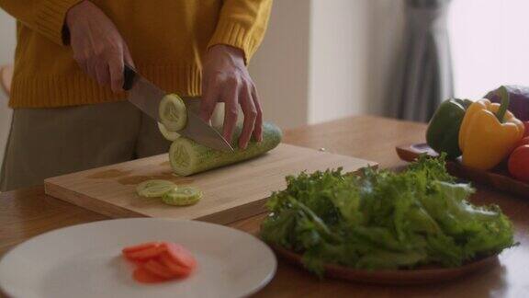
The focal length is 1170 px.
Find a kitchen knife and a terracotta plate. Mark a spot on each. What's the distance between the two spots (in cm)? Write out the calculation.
Kitchen knife: pixel (151, 104), depth: about 165.0 cm
Terracotta plate: pixel (396, 275), depth: about 124.6 cm
Difference in the image plane: about 36.0 cm
Depth difference = 165.0 - 124.6 = 40.4 cm
Distance = sqrt(difference in the image plane^2 + depth difference^2) = sqrt(36.0^2 + 40.4^2) = 54.1 cm
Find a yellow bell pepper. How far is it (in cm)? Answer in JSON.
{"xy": [489, 132], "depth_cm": 162.1}
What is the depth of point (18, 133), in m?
1.82
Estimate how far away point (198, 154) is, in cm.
160.1
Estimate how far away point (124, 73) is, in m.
1.61
